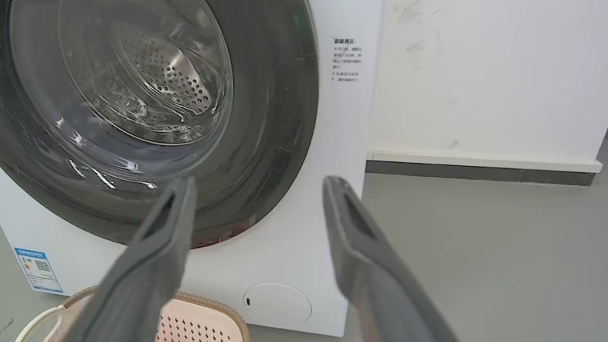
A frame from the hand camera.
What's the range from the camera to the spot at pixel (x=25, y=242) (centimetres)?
Around 62.7 cm.
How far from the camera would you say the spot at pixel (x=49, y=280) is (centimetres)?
Looks like 67.7 cm.
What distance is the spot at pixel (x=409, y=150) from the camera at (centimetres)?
Estimated at 113.1 cm.
